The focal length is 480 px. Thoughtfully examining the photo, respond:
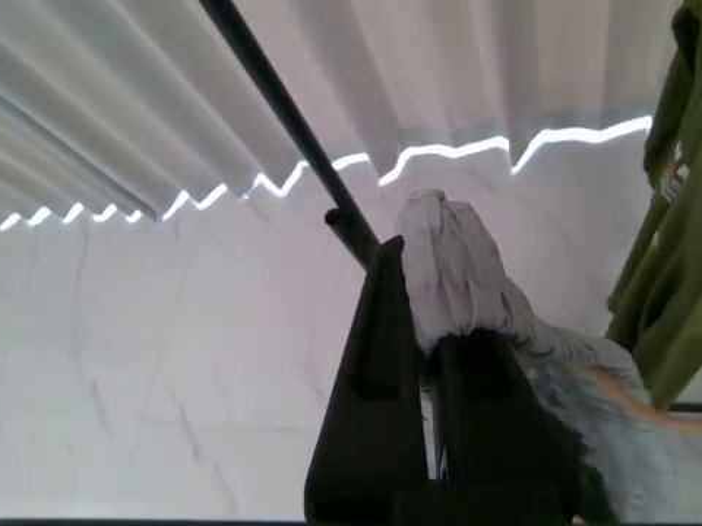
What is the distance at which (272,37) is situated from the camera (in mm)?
1188

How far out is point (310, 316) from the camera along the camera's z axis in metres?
1.407

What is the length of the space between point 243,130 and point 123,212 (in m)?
0.761

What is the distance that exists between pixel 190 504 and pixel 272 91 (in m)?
1.203

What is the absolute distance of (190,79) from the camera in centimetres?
128.5

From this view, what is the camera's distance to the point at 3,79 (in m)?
1.310

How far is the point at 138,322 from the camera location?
163.4 cm

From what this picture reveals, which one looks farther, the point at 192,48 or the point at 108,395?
the point at 108,395

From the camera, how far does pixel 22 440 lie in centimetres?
154.6

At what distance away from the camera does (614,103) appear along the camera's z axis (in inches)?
48.41

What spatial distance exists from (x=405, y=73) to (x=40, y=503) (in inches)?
63.58

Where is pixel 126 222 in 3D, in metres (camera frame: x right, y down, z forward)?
(-0.878, -0.158, 1.893)

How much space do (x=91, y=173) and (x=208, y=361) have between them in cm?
77.0

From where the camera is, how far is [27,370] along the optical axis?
170.1 centimetres

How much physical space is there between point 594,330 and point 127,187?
5.071ft

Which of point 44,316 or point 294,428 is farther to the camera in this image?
point 44,316

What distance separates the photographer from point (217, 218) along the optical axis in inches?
68.17

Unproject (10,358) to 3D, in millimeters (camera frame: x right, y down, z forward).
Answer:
(-1231, 348, 1756)

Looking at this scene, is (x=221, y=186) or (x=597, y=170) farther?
(x=221, y=186)

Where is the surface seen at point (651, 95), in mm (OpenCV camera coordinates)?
(784, -437, 1189)

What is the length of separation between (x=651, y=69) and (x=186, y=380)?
1.531 m
